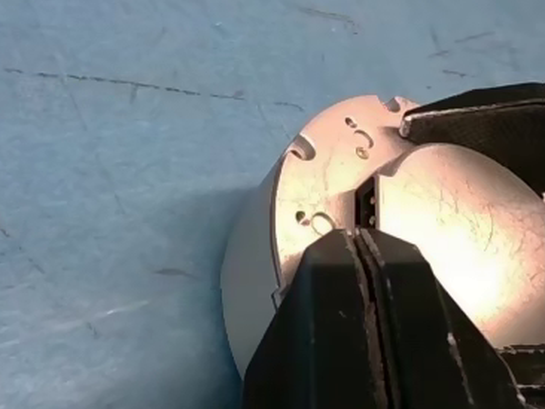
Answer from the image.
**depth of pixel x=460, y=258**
117 mm or so.

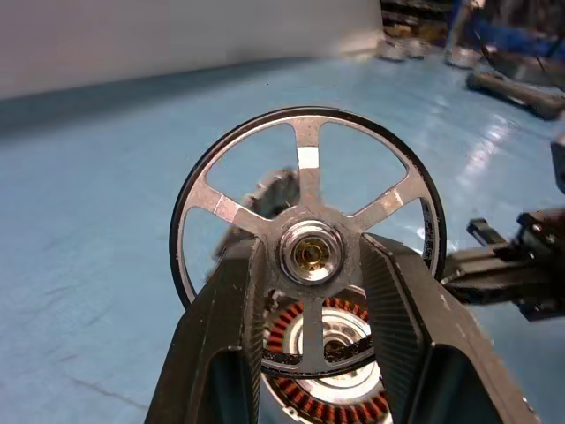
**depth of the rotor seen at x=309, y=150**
101 mm or so.

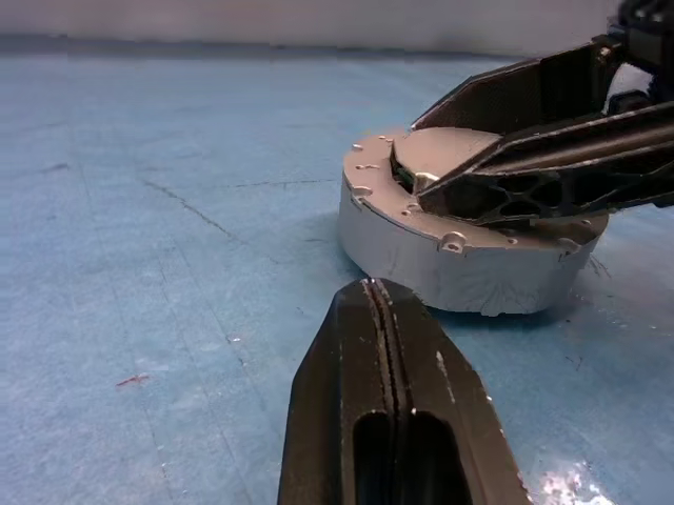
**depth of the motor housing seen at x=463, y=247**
119 mm or so.

